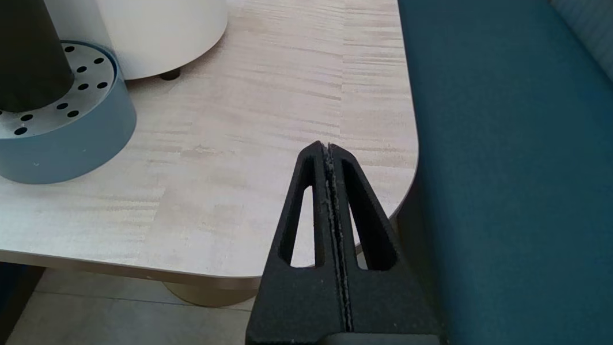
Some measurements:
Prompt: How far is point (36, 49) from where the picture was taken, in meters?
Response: 0.239

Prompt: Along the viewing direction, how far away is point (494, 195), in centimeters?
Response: 65.9

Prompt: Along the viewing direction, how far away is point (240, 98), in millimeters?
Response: 349

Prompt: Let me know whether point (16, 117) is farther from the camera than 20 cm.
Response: Yes.

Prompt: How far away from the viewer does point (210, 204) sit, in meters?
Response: 0.275

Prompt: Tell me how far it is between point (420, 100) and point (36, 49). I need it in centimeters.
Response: 71.7

